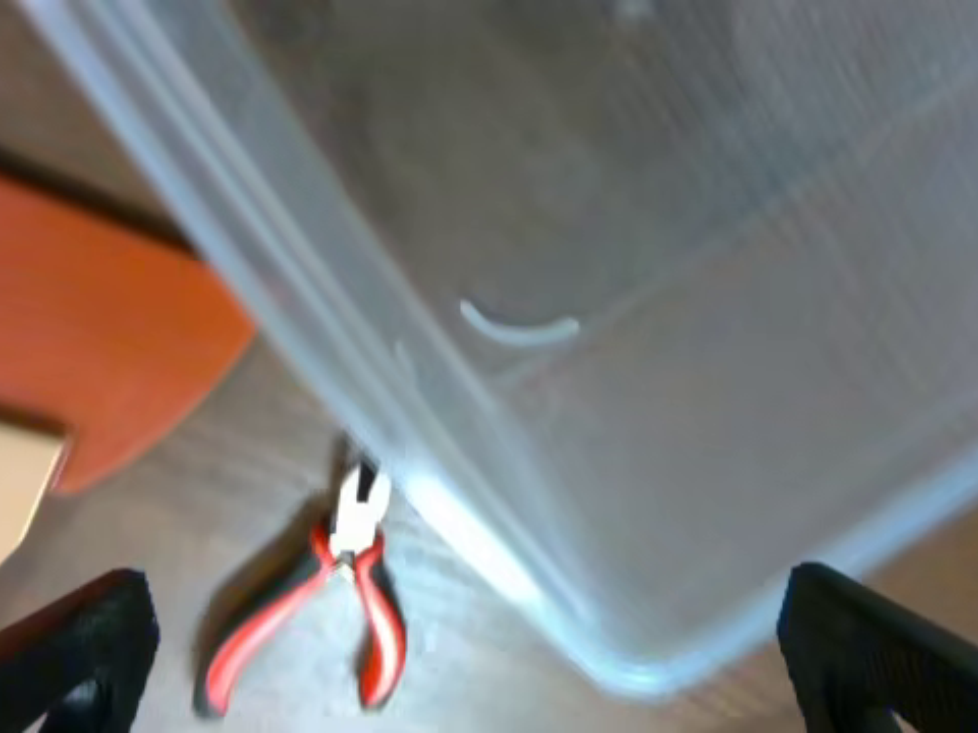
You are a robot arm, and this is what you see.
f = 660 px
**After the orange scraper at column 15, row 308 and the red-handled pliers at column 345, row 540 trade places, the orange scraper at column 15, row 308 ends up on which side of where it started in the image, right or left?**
right

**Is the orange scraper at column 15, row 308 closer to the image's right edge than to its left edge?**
no

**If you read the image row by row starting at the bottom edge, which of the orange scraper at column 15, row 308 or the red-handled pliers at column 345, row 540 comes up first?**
the red-handled pliers

